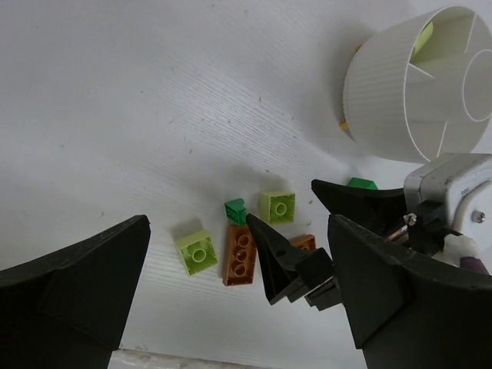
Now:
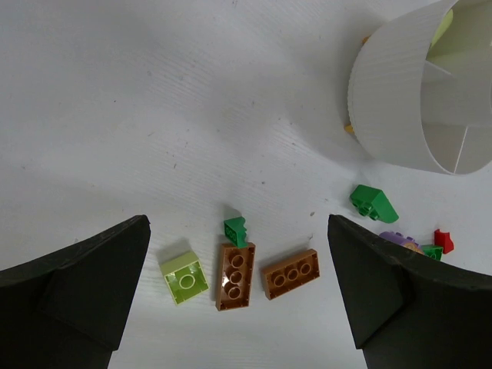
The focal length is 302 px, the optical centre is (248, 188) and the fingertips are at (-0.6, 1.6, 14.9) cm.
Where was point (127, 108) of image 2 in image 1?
[152, 98]
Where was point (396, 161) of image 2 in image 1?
[385, 153]
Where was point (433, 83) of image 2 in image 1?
[416, 84]
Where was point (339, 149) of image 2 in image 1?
[335, 144]
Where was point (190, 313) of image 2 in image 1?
[200, 286]
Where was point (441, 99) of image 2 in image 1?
[424, 98]
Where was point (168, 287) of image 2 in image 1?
[182, 259]
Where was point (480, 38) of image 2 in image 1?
[457, 46]
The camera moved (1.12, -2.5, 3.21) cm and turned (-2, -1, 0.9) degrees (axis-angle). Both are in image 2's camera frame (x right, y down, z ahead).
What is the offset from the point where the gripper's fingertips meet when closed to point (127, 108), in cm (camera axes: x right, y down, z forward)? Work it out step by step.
Same point in image 1: (152, 98)
Lens distortion: small
Corrected for the turn = (152, 98) rotated by (2, 1, -0.9) degrees = (155, 88)
Shift in x = 155 - 127 = 28 px
Pixels from centre = 155 - 248 = -93 px
Depth = (focal length × move right - pixels from centre × move ahead) / shift = (302 × 1.12 - (-93) × 3.21) / 28 = (338.24 - (-298.53)) / 28 = 636.77 / 28 = 22.7 cm
Right of the camera = (x - centre x) × depth / focal length = (127 - 248) × 22.7 / 302 = -9.1 cm
Down from the camera = (y - centre y) × depth / focal length = (108 - 188) × 22.7 / 302 = -6.0 cm
Offset = (right, down, depth) - fingertips = (-9.1, -6.0, 22.7) - (-0.6, 1.6, 14.9) = (-8.5, -7.6, 7.8) cm
Between the fingers? no
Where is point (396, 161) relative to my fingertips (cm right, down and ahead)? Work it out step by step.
Same point in image 1: (385, 153)
Lens distortion: small
Corrected for the turn = (385, 153) rotated by (2, 1, -0.9) degrees = (391, 140)
Shift in y = 140 - 161 = -21 px
Pixels from centre = 140 - 188 = -48 px
Depth = (focal length × move down - pixels from centre × move ahead) / shift = (302 × (-2.5) - (-48) × 3.21) / (-21) = (-755 - (-154.08)) / (-21) = -600.92 / (-21) = 28.6 cm
Right of the camera ≈ 14.2 cm
Down from the camera ≈ -2.6 cm
Offset = (right, down, depth) - fingertips = (14.2, -2.6, 28.6) - (-0.6, 1.6, 14.9) = (14.8, -4.2, 13.7) cm
Between the fingers? no
